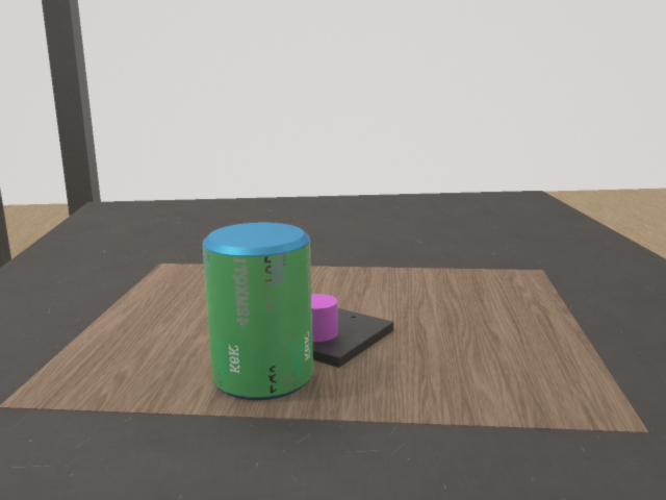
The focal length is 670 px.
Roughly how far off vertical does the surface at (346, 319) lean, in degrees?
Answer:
roughly 90 degrees
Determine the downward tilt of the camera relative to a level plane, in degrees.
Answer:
roughly 17 degrees
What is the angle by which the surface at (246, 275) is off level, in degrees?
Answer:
roughly 90 degrees
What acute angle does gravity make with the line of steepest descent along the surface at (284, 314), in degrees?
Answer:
roughly 0 degrees
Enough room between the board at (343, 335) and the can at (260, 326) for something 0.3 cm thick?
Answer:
yep
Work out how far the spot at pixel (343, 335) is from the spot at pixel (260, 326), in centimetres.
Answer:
roughly 11.8 cm
